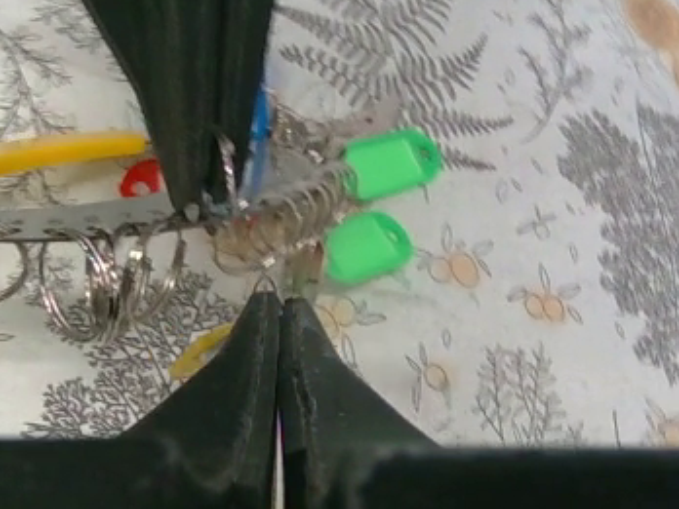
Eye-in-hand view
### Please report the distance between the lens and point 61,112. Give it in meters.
0.239

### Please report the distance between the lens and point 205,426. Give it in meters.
0.085

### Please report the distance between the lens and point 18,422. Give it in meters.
0.198

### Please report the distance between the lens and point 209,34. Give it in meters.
0.136

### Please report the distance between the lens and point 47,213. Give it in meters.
0.145

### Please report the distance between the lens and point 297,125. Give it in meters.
0.268

